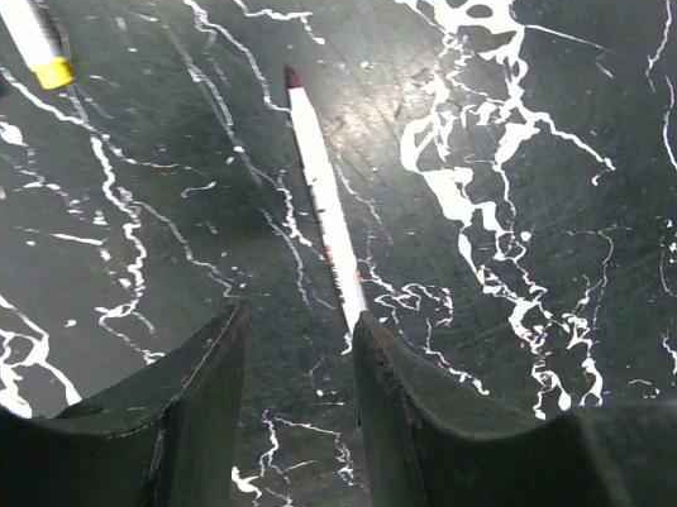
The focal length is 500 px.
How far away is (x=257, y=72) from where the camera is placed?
0.558ft

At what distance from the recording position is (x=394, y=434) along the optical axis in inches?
3.11

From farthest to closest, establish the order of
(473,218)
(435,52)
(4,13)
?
(473,218)
(435,52)
(4,13)

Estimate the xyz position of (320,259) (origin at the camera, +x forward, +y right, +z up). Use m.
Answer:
(0.209, -0.008, -0.003)

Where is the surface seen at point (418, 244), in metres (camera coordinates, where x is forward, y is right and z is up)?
(0.213, 0.033, 0.004)

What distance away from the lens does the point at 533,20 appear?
177 millimetres

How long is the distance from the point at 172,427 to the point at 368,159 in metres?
0.142

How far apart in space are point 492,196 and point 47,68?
6.68 inches

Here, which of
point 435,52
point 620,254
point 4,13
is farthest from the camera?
point 620,254

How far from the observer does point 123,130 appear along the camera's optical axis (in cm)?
17.2

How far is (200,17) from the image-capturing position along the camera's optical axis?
0.522ft

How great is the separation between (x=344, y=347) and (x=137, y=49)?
0.494 feet

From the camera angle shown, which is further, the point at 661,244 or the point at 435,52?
the point at 661,244

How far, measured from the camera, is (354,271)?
8.07 inches

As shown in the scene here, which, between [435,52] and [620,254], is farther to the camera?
[620,254]

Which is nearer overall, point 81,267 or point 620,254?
point 81,267

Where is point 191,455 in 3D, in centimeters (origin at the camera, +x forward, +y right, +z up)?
(7.9, -2.4, -3.3)

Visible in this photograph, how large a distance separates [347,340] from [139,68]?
0.469 feet

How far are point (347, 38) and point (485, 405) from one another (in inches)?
5.32

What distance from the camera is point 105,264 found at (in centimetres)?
19.5

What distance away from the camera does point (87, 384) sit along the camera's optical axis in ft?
0.727

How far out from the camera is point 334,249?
198 mm

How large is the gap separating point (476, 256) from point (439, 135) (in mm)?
58
